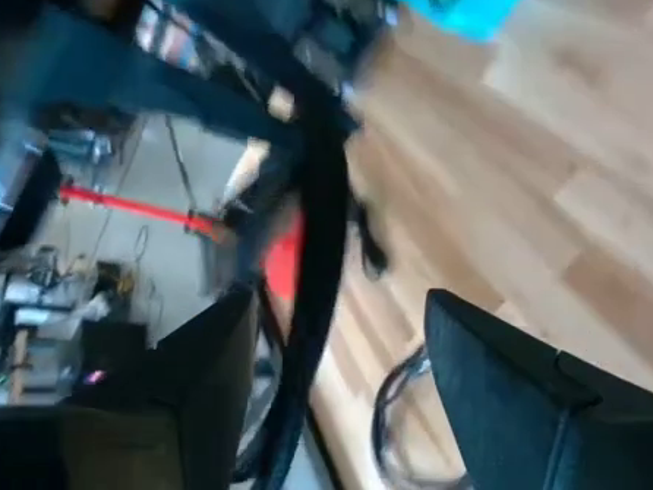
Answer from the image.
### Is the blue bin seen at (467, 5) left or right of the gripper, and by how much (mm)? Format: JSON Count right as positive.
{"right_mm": 137}

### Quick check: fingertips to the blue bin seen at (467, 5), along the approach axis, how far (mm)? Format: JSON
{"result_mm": 390}

